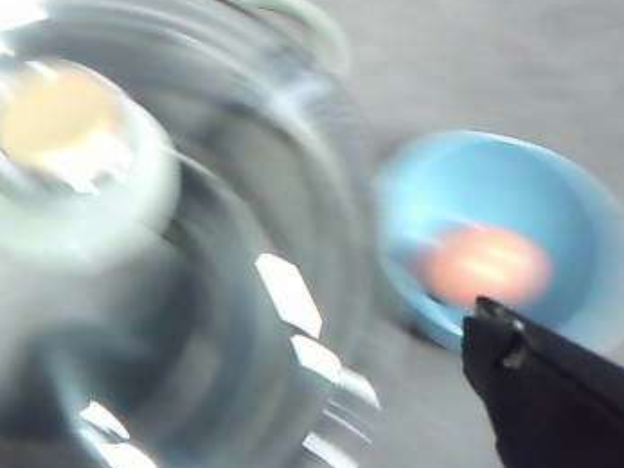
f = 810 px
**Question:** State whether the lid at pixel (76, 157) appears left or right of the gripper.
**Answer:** Left

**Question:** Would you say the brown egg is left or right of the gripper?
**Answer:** Right

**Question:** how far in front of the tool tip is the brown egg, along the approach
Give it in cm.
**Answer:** Approx. 24.3 centimeters

